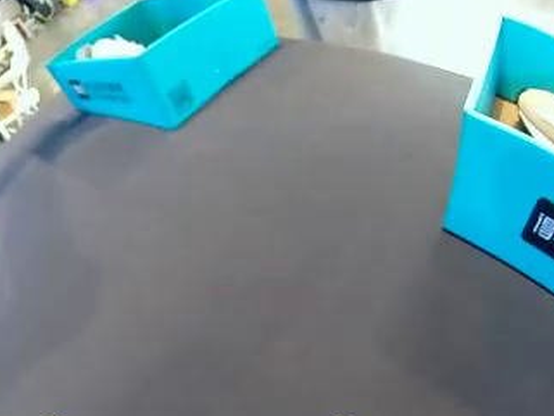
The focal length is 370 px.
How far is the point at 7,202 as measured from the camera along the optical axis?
1.861ft

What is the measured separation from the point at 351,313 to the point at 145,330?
202mm

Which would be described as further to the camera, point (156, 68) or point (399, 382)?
point (156, 68)

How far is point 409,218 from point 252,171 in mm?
195

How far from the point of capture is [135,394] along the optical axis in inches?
11.29

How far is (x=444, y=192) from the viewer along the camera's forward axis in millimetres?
379

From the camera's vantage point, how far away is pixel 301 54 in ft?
2.10

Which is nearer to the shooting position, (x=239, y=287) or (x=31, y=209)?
(x=239, y=287)

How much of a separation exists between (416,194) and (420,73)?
0.28 m

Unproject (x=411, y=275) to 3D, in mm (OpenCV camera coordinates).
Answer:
(128, 56, 322)

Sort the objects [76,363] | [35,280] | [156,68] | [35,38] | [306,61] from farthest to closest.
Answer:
[35,38], [306,61], [156,68], [35,280], [76,363]

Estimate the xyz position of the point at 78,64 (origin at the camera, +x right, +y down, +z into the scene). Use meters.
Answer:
(-0.327, -0.276, 0.544)

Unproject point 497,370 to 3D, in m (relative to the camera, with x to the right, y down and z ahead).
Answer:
(0.198, 0.120, 0.249)

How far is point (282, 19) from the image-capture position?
9.370ft

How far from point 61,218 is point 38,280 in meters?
0.11

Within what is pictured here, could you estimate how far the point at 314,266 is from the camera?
0.35m

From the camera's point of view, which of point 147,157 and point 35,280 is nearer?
point 35,280

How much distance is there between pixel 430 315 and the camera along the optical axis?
0.965 ft

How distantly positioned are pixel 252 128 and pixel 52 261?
0.34m

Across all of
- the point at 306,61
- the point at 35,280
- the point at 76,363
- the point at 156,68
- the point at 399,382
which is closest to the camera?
the point at 399,382

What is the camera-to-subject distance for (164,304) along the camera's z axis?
34.8 cm

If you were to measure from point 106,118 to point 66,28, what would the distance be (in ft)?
17.94

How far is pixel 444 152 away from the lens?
418 millimetres
